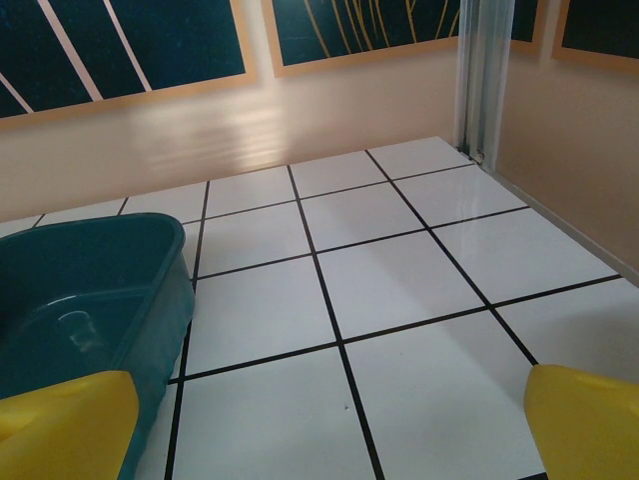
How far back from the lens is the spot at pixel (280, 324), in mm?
Approximately 267 millimetres
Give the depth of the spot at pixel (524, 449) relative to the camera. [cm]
Approximately 17.9 centimetres
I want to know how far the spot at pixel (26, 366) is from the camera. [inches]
Approximately 10.2 inches
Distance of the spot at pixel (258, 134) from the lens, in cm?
Approximately 47.8 centimetres
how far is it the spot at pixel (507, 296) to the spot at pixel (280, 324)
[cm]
Approximately 15.3 centimetres
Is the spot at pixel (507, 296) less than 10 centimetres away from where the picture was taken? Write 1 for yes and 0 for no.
0
